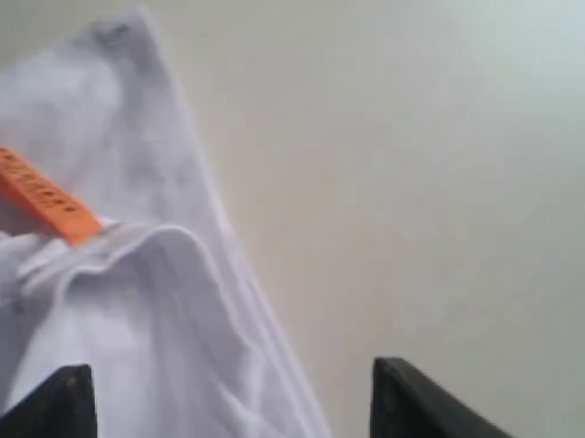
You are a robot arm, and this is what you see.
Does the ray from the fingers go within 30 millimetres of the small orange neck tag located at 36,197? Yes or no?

No.

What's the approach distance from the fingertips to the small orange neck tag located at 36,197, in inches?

Close to 3.4 inches.

